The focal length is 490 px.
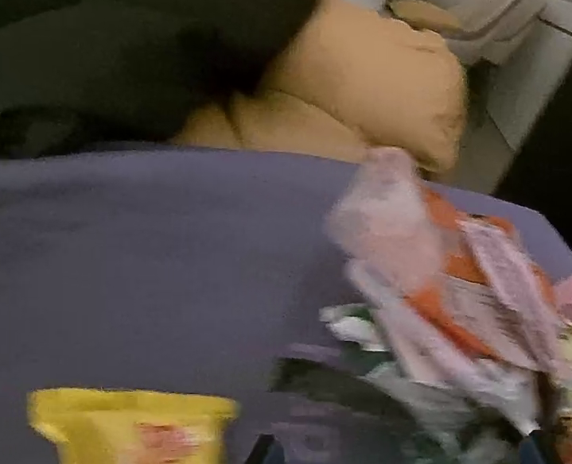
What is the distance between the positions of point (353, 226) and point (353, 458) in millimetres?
100

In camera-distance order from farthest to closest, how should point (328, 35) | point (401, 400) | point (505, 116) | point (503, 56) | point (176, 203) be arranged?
point (505, 116) → point (503, 56) → point (328, 35) → point (176, 203) → point (401, 400)

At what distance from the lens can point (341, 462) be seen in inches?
7.38

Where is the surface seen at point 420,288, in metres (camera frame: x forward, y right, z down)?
(0.173, 0.049, 0.020)

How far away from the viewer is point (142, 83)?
364mm

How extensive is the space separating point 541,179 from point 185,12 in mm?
609

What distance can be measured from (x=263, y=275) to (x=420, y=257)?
11.6 centimetres

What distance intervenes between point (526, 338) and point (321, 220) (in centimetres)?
16.6

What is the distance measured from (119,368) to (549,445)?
18.1 centimetres

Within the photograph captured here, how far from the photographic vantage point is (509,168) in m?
0.860

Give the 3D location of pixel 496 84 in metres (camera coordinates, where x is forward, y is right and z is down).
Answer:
(2.840, 1.280, -0.998)

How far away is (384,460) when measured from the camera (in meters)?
0.192

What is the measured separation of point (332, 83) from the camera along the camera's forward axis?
552 mm

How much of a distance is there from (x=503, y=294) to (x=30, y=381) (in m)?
0.232

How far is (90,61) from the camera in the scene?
34.1 cm

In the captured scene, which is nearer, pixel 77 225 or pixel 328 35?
pixel 77 225

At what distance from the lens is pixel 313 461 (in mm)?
186

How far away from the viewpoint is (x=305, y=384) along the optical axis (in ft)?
0.591

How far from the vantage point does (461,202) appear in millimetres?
415

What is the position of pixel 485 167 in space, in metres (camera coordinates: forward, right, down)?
(2.224, 0.944, -0.340)

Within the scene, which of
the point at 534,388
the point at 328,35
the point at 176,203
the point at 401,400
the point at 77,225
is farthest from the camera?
the point at 328,35

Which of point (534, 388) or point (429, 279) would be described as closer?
point (429, 279)

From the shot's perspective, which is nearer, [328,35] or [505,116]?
[328,35]
